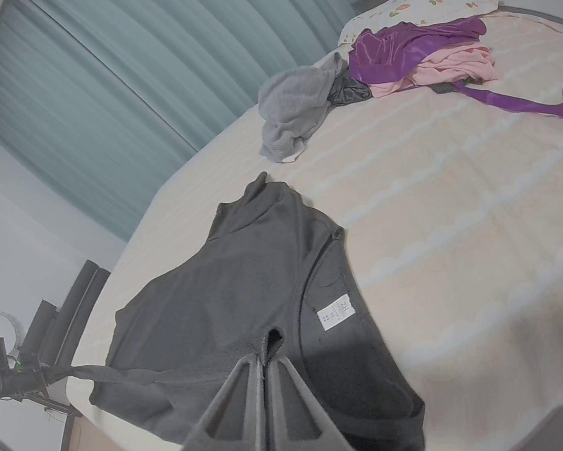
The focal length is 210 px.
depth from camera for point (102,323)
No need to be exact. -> 54 cm, roughly.
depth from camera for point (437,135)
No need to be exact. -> 23 cm, roughly.
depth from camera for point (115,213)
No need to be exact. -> 199 cm, roughly.
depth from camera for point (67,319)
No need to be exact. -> 133 cm, roughly.
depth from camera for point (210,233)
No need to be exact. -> 38 cm, roughly.
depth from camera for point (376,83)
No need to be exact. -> 36 cm, roughly.
